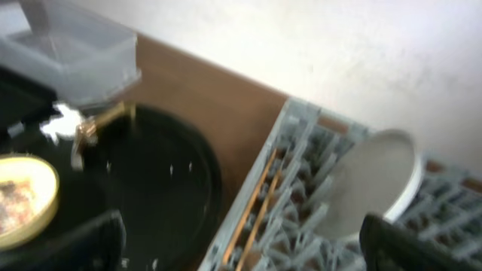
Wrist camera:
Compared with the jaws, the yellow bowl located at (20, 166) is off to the left.
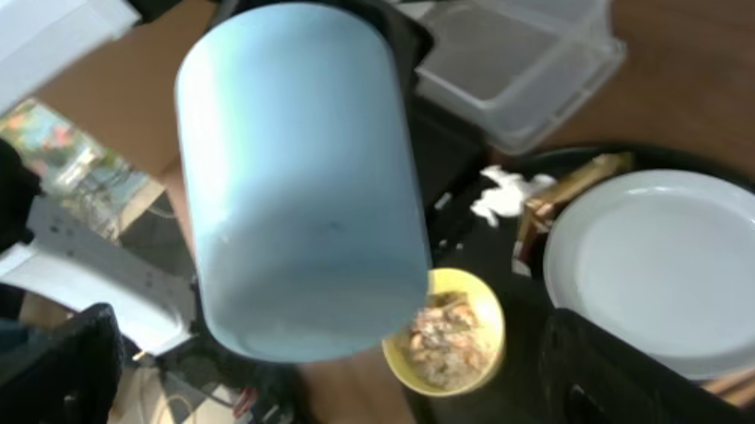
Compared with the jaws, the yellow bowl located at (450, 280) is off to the right.
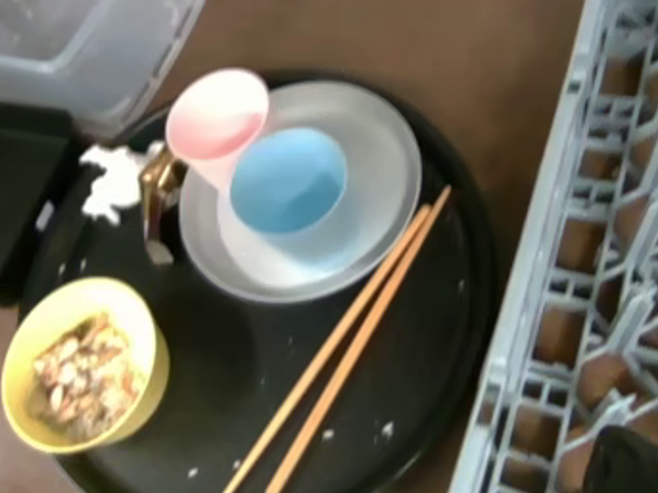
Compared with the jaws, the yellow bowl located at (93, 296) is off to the left.
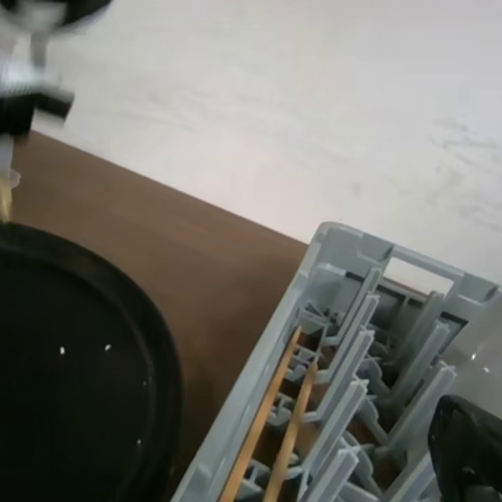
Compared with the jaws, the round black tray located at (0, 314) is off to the left.
